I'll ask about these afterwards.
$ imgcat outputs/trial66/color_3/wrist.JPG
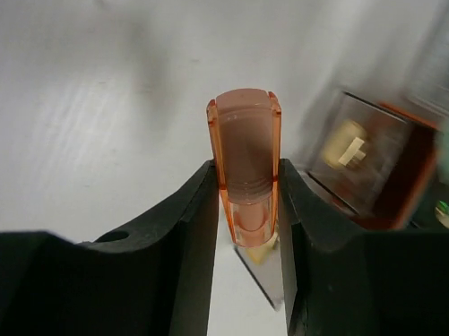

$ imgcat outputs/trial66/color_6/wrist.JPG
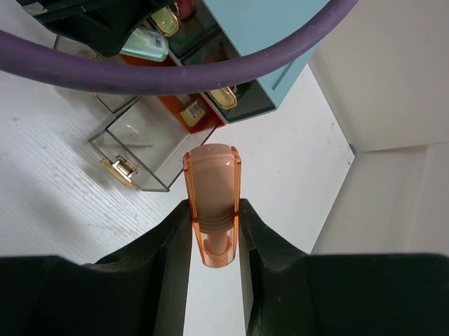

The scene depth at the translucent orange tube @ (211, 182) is 12.7cm.
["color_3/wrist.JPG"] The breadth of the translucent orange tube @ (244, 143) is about 2.4cm.
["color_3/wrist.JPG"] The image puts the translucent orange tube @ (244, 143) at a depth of 12.7cm.
